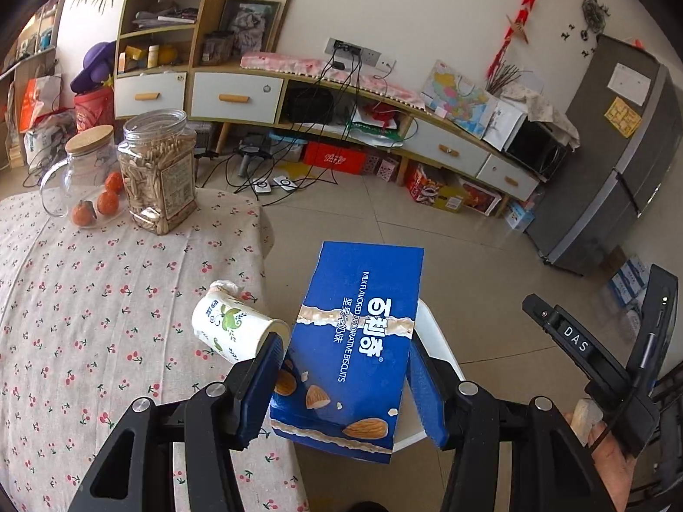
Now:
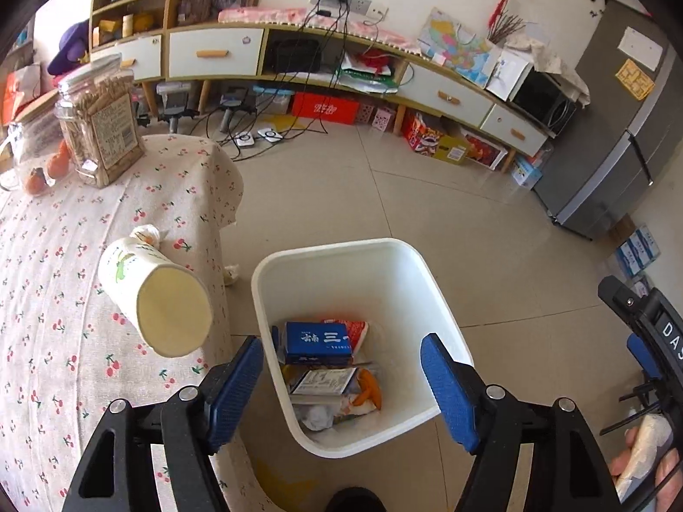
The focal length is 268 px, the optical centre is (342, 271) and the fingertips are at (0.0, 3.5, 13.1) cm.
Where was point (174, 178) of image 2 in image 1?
[231, 236]
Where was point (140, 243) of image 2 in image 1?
[229, 297]
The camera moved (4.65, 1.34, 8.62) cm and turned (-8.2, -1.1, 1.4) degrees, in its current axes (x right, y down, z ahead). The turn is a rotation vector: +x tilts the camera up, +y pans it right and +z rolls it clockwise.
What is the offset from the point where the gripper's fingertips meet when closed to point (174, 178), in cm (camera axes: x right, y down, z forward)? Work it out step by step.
Same point in image 1: (231, 236)
Lens distortion: too large to triangulate
Depth by eye: about 25.3 cm
Right of the camera: about -19.4 cm
Down from the camera: about -10.8 cm
From the fingertips = (right, down, depth) - fingertips = (-19.4, -10.8, 25.3) - (0.0, 3.5, 13.1) = (-19.4, -14.3, 12.2) cm
Would closing now pinch that exact spot? no
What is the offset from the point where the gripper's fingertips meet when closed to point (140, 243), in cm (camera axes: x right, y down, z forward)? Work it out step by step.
Same point in image 1: (229, 297)
Lens distortion: too large to triangulate
Depth by eye: about 15.1 cm
Right of the camera: about -14.4 cm
Down from the camera: about -2.0 cm
From the fingertips = (right, down, depth) - fingertips = (-14.4, -2.0, 15.1) - (0.0, 3.5, 13.1) = (-14.4, -5.5, 2.0) cm
Would closing now pinch that exact spot? no
